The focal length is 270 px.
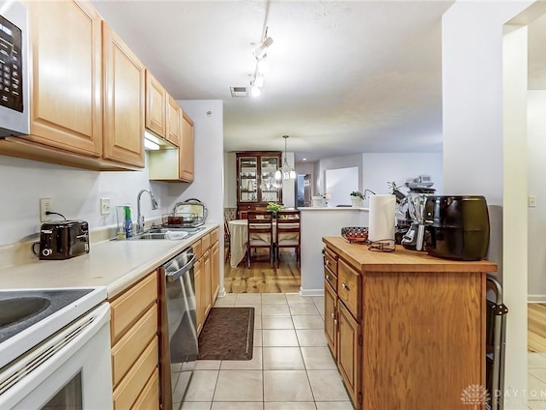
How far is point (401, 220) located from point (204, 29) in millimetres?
1859

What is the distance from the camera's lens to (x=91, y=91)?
4.03ft

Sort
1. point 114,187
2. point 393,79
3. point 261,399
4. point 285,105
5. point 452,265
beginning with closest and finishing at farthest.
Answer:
point 452,265
point 261,399
point 114,187
point 393,79
point 285,105

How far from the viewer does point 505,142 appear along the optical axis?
1.33 metres

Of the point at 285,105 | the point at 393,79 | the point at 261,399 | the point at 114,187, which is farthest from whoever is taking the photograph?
the point at 285,105

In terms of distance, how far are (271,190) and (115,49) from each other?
519 centimetres

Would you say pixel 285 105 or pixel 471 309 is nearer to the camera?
pixel 471 309

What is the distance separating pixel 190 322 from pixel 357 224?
227 cm

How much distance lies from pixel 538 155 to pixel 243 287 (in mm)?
3689

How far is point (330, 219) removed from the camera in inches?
131

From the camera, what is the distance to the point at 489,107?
1412mm

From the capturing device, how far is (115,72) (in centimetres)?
144

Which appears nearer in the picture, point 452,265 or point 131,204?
point 452,265

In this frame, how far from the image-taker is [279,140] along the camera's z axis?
5.50m

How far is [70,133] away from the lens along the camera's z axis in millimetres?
1091

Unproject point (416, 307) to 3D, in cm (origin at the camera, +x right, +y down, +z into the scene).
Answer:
(67, 48, 129)

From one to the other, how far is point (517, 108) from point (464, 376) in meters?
1.27

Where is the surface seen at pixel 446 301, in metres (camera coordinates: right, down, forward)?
(0.80, 0.45, 1.29)

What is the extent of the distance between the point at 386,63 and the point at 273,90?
1.10 metres

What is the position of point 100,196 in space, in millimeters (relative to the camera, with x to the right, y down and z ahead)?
(-1219, -58, 1840)

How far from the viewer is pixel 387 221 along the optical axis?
1591 mm

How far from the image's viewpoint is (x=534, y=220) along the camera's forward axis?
3.06 metres

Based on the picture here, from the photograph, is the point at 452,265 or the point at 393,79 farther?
the point at 393,79
